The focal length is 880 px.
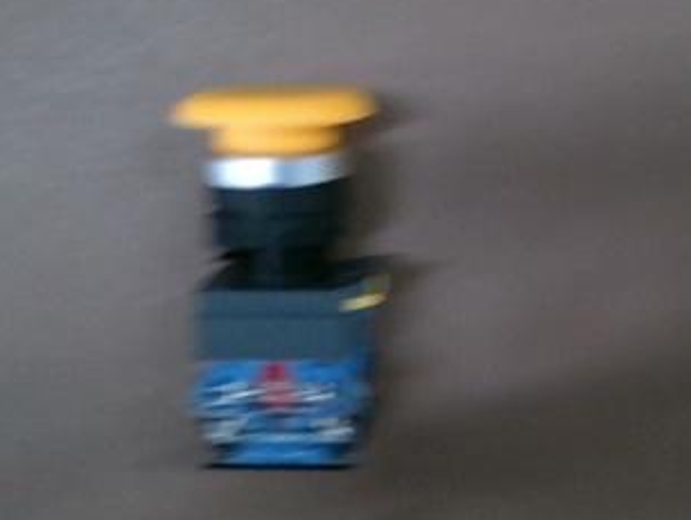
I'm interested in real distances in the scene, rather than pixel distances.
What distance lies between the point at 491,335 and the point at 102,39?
0.380ft

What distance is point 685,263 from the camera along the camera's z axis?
0.197 m

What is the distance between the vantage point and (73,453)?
228 millimetres

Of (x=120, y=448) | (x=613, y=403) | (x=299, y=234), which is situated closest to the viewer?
(x=299, y=234)

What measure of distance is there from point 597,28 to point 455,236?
0.058m

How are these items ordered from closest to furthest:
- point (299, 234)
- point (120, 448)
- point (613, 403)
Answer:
point (299, 234), point (613, 403), point (120, 448)

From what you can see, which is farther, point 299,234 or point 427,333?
point 427,333

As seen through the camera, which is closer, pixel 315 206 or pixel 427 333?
pixel 315 206

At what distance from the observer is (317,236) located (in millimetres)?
186

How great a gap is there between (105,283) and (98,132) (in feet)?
0.121

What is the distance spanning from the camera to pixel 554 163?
0.199 metres

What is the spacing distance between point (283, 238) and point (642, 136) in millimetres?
85

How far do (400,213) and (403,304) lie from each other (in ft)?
0.071

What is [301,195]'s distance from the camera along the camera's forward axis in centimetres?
18.3

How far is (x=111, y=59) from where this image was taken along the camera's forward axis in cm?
21.2

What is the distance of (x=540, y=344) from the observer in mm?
206

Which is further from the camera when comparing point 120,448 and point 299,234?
point 120,448

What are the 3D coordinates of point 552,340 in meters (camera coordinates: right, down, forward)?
(0.049, 0.019, 0.205)

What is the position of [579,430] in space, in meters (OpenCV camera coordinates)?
(0.057, 0.041, 0.207)

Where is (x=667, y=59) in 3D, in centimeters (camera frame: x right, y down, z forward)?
(7.3, -4.5, 19.1)

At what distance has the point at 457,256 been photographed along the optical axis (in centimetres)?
20.6

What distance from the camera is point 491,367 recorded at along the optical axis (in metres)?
0.208
